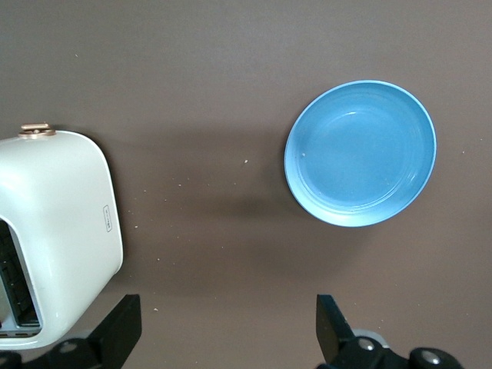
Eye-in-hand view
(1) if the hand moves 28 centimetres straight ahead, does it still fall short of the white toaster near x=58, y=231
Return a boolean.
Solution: false
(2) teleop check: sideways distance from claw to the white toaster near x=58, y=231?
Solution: 188 millimetres left
